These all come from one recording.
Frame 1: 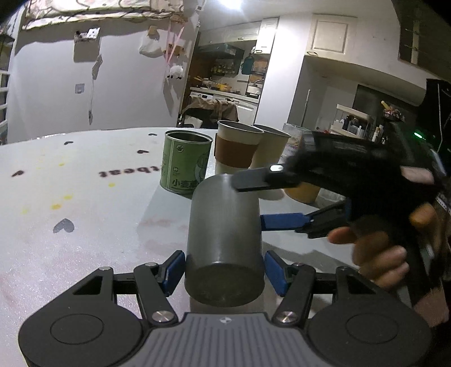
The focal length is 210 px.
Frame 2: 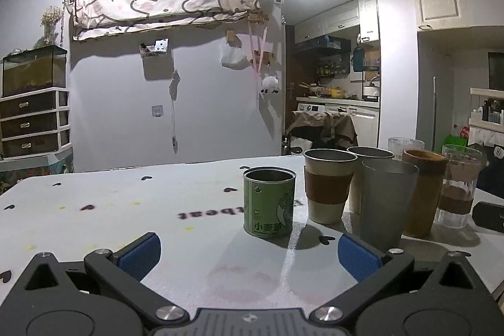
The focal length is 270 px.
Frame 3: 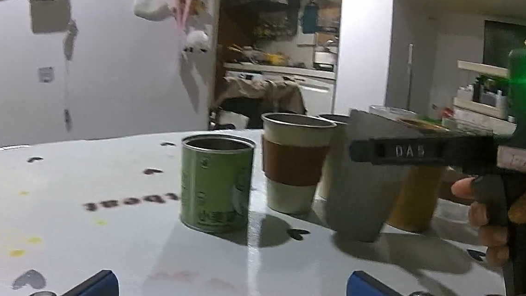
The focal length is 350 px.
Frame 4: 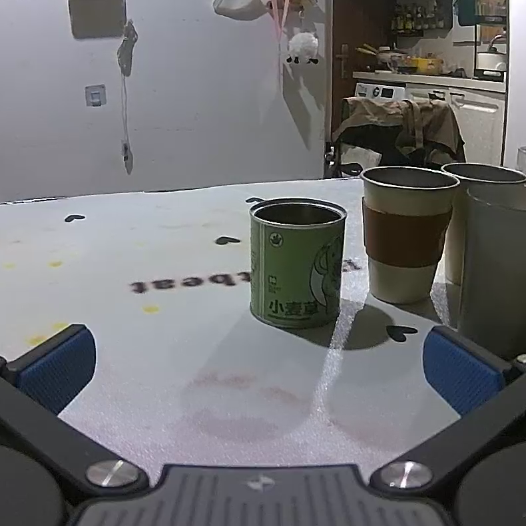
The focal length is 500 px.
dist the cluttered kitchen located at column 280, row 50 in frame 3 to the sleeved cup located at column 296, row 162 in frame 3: 320.3 centimetres
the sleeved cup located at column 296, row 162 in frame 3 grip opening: 6.6 centimetres
